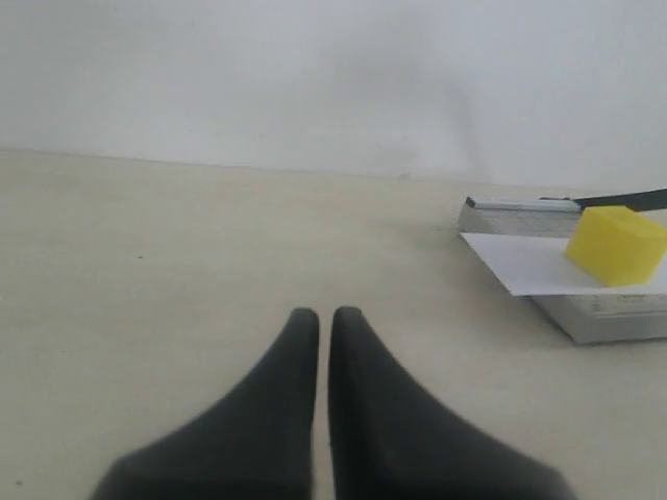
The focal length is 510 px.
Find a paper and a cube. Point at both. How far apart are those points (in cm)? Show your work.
Paper: at (528, 265), depth ≈ 53.0 cm
Cube: at (617, 244), depth ≈ 50.4 cm
Difference in the image plane ≈ 7.9 cm
Depth difference = 53.0 - 50.4 = 2.6 cm
Straight-line distance = √(difference in the image plane² + depth difference²) = √(7.9² + 2.6²) = 8.3 cm
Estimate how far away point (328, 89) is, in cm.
67.2
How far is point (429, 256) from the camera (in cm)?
57.9
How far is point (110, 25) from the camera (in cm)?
57.4
